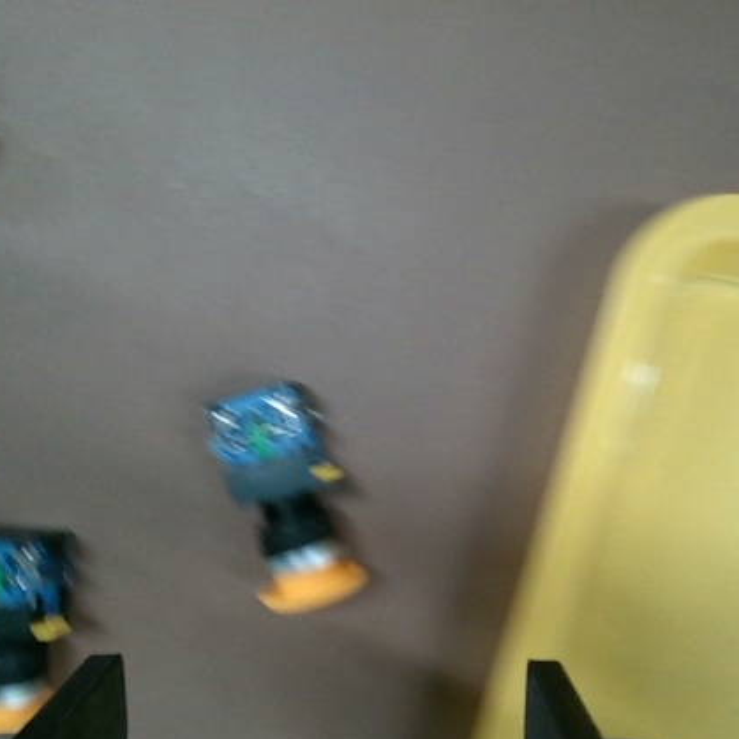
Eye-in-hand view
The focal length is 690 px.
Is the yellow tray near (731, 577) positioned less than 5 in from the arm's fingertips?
no
